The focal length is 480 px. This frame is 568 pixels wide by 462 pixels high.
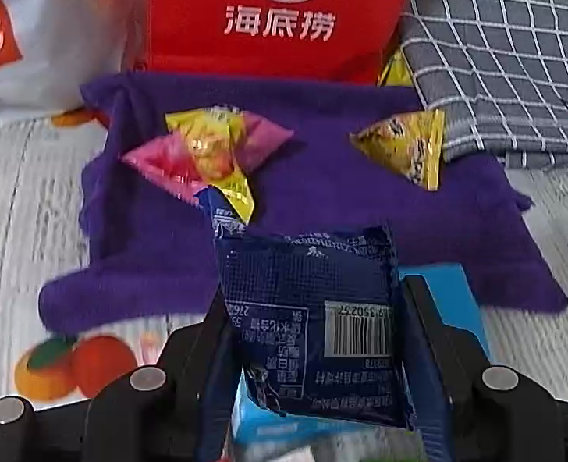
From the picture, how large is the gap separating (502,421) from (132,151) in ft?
1.080

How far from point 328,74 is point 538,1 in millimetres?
322

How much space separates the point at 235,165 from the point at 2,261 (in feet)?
0.618

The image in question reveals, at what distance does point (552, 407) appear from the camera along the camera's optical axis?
63 mm

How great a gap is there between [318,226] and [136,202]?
5.54 inches

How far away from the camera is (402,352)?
3.96 inches

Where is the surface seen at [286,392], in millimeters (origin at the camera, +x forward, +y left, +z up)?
(99, 0, -35)

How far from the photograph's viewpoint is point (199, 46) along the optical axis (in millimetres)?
391

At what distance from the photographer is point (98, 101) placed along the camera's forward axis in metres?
0.377

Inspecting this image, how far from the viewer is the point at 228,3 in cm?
36.0

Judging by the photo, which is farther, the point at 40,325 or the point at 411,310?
the point at 40,325

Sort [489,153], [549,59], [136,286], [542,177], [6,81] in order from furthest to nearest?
[549,59], [542,177], [489,153], [6,81], [136,286]

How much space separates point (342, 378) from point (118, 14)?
0.390 meters

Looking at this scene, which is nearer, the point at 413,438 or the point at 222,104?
the point at 413,438

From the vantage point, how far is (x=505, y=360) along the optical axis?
327 millimetres

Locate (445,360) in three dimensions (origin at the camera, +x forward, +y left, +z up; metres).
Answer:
(0.079, -0.028, -0.023)

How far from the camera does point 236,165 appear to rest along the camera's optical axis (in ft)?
1.132

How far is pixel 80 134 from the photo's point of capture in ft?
1.269

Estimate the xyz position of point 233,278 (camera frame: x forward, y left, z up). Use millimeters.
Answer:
(101, 11, -10)

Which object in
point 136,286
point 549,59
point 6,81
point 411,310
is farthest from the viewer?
point 549,59

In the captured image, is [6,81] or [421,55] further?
[421,55]

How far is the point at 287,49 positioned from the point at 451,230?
0.703 ft

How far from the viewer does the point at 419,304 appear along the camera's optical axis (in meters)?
0.097
